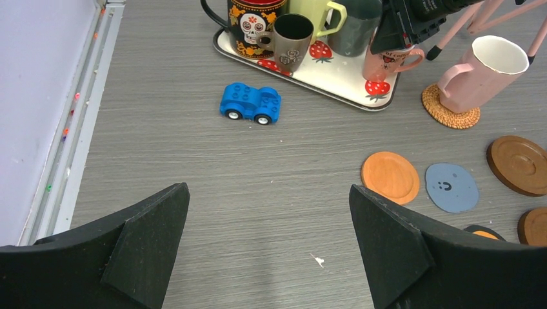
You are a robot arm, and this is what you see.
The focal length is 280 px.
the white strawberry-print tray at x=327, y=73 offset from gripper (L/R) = Right by 4 inches.
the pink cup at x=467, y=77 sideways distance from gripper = Right by 12 inches.
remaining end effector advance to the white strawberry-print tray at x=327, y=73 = 15 inches.
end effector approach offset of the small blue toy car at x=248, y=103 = 10 inches.
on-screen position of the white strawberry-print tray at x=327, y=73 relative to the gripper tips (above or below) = Above.
